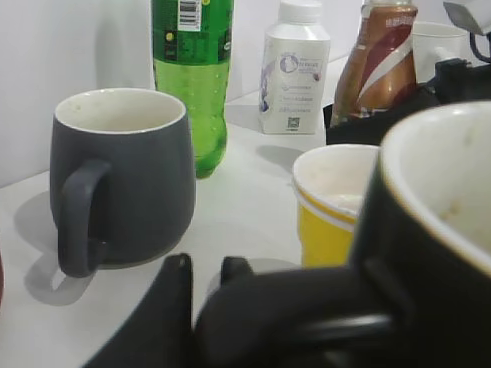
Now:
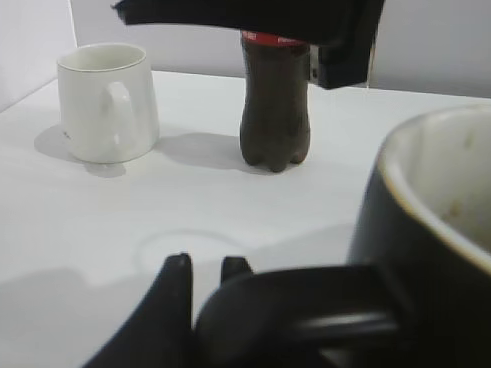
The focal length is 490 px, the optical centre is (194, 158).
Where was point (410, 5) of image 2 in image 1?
out of view
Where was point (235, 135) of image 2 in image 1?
out of view
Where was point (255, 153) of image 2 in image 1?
out of view
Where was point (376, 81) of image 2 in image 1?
out of view
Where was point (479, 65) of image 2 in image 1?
out of view
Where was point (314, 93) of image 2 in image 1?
out of view
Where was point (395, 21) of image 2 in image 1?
out of view
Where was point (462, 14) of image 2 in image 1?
out of view
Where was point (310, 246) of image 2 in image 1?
out of view
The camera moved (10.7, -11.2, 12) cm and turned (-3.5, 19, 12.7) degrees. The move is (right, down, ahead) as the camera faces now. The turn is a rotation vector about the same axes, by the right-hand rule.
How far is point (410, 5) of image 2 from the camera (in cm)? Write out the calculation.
In image 1: out of view, so can't triangulate
Depth: about 55.4 cm
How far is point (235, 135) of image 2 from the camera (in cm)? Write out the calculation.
In image 1: out of view, so can't triangulate
Depth: about 48.8 cm
